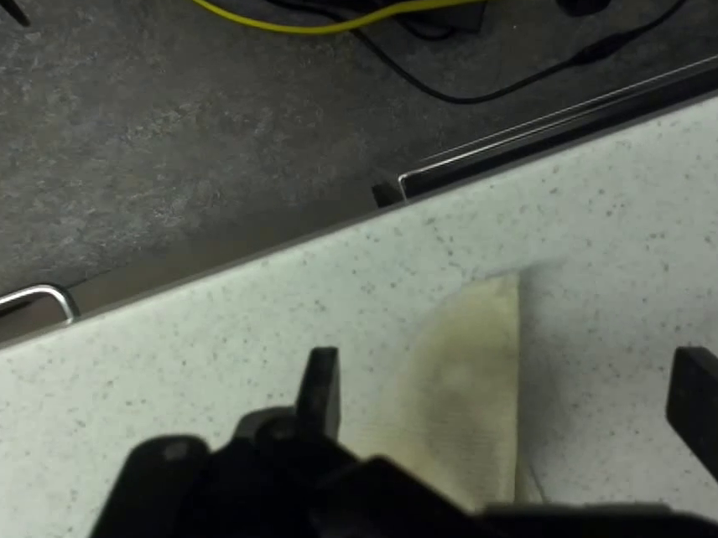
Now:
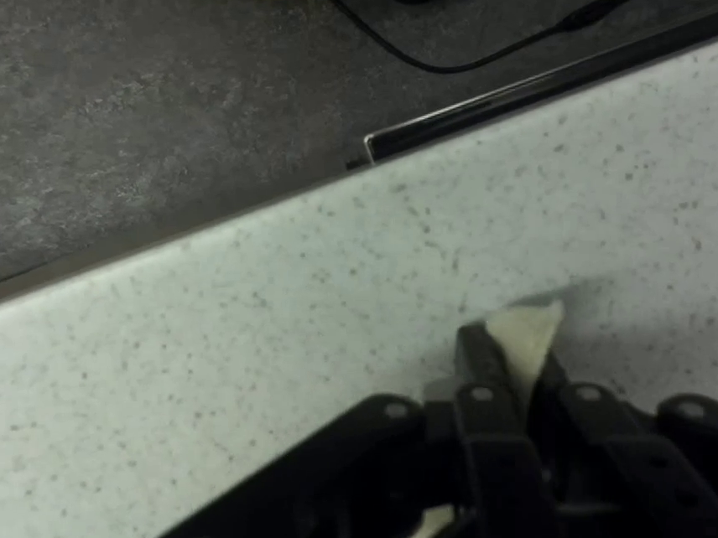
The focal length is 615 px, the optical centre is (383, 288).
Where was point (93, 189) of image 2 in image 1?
[132, 211]
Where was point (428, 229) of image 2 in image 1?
[451, 252]
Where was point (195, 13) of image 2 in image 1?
[231, 48]
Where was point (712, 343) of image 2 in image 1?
[679, 345]
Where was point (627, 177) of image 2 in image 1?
[608, 213]
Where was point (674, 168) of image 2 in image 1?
[645, 207]
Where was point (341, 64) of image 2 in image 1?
[366, 95]
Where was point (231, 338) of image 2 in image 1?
[297, 336]
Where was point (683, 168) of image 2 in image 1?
[652, 207]
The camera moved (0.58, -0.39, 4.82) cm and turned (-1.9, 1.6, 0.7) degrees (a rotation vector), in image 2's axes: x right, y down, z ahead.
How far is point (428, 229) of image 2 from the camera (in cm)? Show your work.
Match in image 1: (451, 252)
Lens distortion: small
Corrected for the turn = (451, 252) rotated by (1.9, -1.6, -0.7) degrees = (433, 231)
Disparity in x = 433 - 428 = 5 px, too small to triangulate
Depth by eye ≈ 16.9 cm
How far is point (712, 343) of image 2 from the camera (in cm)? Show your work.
Match in image 1: (679, 345)
Lens distortion: small
Corrected for the turn = (679, 345) rotated by (1.9, -1.6, -0.7) degrees = (658, 320)
Disparity in x = 658 - 712 = -54 px
Pixels from centre = 658 - 383 = 275 px
Depth = (focal length * move right - pixels from centre * move ahead) / disparity = (615 * 0.58 - 275 * 4.82) / (-54) = (356.7 - 1325.5) / (-54) = -968.8 / (-54) = 17.9 cm
